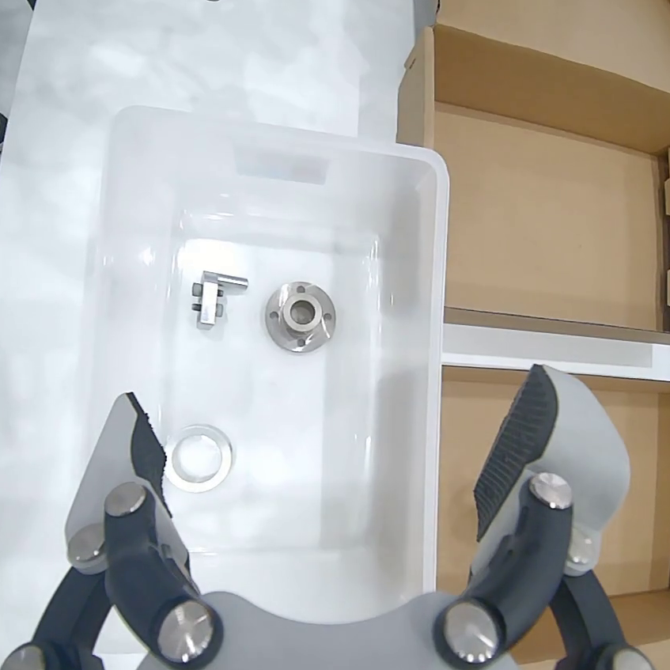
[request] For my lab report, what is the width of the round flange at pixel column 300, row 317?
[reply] about 0.056 meters
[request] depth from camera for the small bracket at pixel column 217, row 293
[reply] about 0.288 meters
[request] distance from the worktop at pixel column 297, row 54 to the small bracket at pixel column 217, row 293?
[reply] about 0.229 meters
